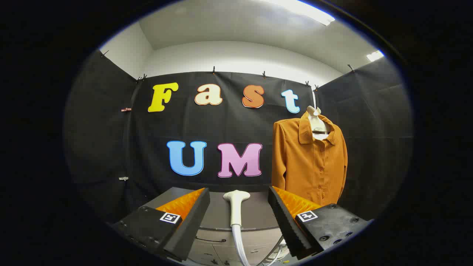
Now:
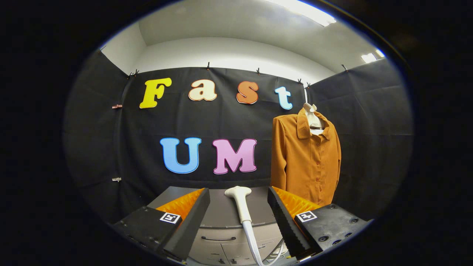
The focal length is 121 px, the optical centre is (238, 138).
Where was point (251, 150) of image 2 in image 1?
[256, 154]
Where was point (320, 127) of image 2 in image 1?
[324, 131]
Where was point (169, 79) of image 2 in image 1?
[176, 84]
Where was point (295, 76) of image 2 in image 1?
[302, 79]
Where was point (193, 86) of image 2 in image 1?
[199, 90]
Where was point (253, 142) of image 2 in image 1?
[259, 146]
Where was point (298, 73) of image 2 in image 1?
[305, 75]
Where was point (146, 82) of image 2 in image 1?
[154, 87]
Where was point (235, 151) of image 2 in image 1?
[240, 155]
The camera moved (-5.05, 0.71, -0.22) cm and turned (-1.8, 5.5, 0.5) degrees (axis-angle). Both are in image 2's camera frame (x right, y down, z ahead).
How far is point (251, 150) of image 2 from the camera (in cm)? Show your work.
Same point in image 1: (256, 154)
Lens distortion: small
With the camera's turn undone = (256, 154) rotated by (1.8, -5.5, -0.5) degrees = (244, 150)
Shift in x = 244 - 251 = -7 px, too small to triangulate
Estimated depth ≈ 100.9 cm
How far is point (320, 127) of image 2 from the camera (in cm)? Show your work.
Same point in image 1: (324, 131)
Lens distortion: too large to triangulate
Estimated depth ≈ 51.1 cm
